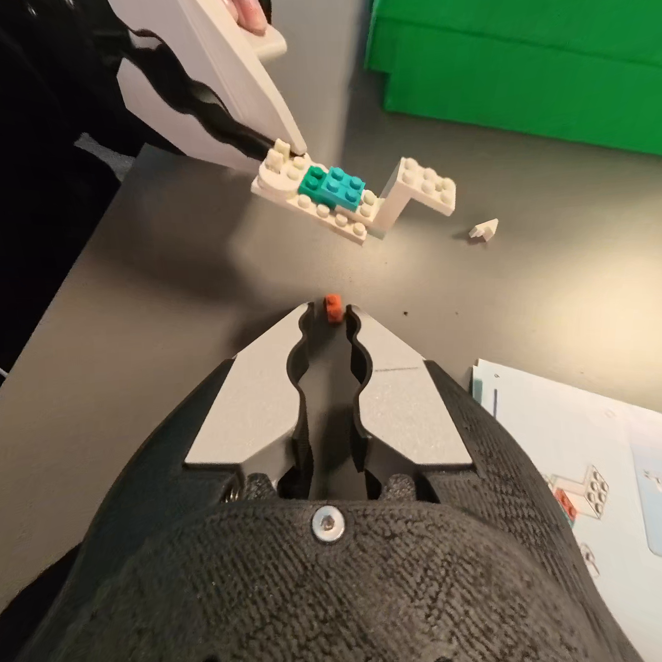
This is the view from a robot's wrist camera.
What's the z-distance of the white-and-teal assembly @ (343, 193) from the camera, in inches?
~4.4 inches
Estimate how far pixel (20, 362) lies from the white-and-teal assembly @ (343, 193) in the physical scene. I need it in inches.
~6.9 inches
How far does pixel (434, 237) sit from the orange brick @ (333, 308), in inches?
~3.2 inches
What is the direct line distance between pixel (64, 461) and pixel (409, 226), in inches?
~8.6 inches
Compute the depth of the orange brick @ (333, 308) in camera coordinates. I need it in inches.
~6.0 inches
